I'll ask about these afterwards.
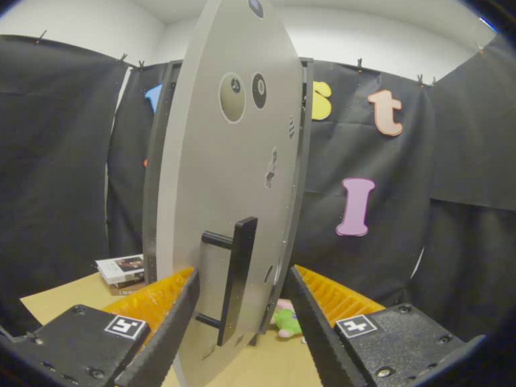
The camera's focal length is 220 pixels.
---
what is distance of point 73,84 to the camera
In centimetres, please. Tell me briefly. Roughly 63.1cm from the viewpoint.
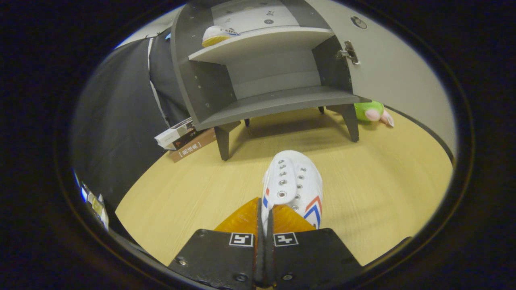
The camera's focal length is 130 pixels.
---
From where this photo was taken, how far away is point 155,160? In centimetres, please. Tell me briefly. It's roughly 66.8cm from the lens.
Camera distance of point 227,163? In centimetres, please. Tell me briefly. It's 31.3cm away.
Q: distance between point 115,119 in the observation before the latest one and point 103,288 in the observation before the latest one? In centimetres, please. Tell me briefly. About 105.8cm.
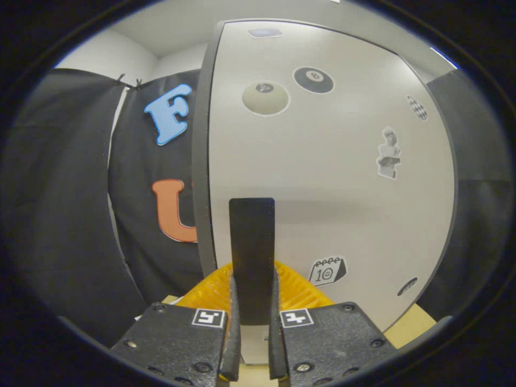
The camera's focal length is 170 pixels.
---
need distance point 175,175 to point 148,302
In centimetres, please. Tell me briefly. I'd say 97.6cm.
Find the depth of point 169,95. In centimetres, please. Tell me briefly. About 67.2cm.
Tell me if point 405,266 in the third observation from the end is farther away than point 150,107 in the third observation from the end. no
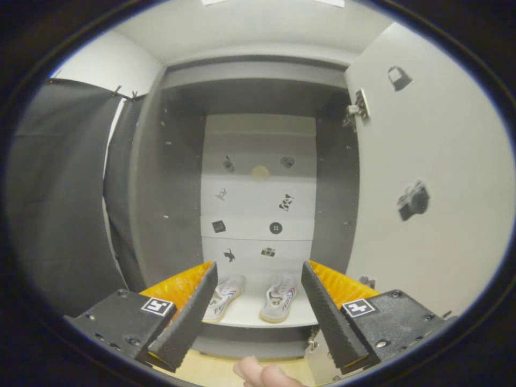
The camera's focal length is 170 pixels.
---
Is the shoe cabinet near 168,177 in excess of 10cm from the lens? yes
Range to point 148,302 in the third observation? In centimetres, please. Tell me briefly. I'd estimate 72.5cm.
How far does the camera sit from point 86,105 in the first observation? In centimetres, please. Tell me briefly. Roughly 76.1cm from the viewpoint.
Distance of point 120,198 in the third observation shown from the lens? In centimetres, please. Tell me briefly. 72.1cm from the camera.
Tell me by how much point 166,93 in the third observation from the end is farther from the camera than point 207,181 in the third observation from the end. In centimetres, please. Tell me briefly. Point 166,93 in the third observation from the end sits 38.3cm further back.
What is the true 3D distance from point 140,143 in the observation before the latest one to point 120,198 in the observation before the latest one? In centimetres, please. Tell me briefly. Roughly 36.1cm.
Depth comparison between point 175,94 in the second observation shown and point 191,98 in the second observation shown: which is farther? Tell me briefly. Farther: point 175,94 in the second observation shown
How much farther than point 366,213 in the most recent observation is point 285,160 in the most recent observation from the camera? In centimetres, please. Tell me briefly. It's 25.7cm farther away.
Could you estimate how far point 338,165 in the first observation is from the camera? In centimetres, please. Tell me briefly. Depth: 88.9cm.
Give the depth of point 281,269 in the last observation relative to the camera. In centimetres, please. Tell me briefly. The camera is 48.7cm from point 281,269 in the last observation.
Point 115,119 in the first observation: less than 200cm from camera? yes
